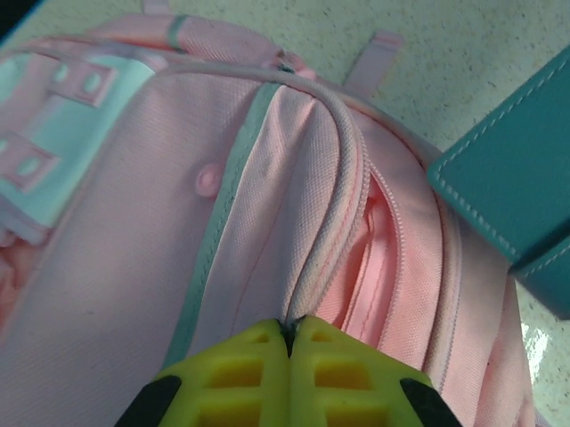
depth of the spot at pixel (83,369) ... 14.4cm
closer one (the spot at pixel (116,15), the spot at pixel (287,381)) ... the spot at pixel (287,381)
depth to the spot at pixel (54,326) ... 14.9cm
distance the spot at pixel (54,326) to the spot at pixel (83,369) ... 2.3cm
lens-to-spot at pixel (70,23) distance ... 36.1cm
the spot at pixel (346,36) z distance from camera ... 33.2cm
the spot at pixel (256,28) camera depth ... 34.2cm
